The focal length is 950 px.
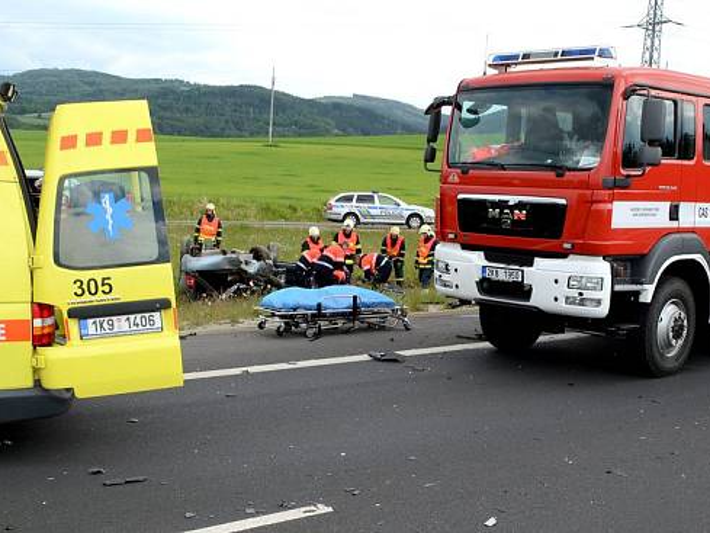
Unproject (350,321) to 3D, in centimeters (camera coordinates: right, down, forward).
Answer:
(-5, 65, 1125)

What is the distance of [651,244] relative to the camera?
850 centimetres

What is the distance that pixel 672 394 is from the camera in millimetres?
8280

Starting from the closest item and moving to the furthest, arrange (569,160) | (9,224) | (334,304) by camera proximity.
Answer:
(9,224)
(569,160)
(334,304)

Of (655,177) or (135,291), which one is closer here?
(135,291)

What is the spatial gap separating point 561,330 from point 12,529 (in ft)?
19.7

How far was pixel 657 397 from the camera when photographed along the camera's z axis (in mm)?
8148

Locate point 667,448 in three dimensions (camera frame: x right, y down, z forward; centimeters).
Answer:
(220, 128, 656)

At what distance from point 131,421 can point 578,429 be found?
3.33 m

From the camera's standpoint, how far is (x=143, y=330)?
20.3 feet

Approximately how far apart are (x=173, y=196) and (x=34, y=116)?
38.7 meters

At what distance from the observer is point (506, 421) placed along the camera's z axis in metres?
7.27

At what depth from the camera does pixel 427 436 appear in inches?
268

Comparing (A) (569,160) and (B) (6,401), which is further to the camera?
(A) (569,160)

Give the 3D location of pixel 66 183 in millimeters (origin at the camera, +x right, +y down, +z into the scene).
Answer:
(-1754, -505, 5985)

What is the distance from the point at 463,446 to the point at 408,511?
55.2 inches

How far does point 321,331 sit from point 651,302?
13.2ft

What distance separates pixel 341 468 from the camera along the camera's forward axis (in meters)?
6.04

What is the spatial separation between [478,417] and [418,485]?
1795 millimetres

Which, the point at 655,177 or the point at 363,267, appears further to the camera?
the point at 363,267

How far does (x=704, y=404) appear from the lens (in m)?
7.91

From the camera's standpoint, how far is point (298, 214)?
1664 inches

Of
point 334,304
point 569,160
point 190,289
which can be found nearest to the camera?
point 569,160
